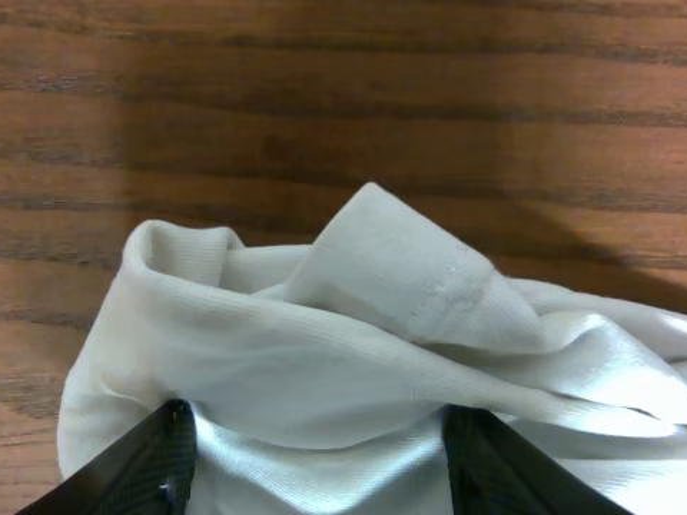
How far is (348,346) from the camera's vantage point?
7.9 cm

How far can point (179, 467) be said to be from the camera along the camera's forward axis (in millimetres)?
84

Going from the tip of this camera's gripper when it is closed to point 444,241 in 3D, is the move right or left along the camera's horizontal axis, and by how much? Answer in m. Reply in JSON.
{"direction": "right", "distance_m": 0.025}

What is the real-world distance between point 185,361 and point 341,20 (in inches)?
2.70

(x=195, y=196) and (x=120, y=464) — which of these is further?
(x=195, y=196)

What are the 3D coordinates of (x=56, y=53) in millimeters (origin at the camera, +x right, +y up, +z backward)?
(-53, 38, -82)

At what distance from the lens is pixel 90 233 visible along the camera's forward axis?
90 mm

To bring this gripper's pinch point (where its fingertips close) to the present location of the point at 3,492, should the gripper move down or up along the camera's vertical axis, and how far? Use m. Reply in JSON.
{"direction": "down", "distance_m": 0.021}

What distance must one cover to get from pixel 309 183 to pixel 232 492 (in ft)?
0.211

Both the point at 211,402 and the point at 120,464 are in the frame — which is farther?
the point at 211,402

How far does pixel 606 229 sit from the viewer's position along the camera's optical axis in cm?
10.1

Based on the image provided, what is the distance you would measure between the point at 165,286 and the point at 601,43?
0.306ft

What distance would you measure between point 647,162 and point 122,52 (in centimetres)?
10.6

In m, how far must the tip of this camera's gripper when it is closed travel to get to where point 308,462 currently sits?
0.008

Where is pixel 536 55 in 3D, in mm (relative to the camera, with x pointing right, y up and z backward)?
(37, 39, -91)

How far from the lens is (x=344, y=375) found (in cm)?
8.1

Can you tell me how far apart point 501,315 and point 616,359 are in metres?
0.025

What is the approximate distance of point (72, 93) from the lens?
0.274 ft

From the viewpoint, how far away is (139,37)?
3.25 inches

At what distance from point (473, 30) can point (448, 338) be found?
5.8 cm

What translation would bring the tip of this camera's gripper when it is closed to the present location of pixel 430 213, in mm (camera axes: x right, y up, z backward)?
(25, 43, -2)

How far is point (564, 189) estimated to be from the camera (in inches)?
3.87

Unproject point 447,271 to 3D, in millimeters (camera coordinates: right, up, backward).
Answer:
(18, -2, -81)

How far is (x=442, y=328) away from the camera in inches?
3.31
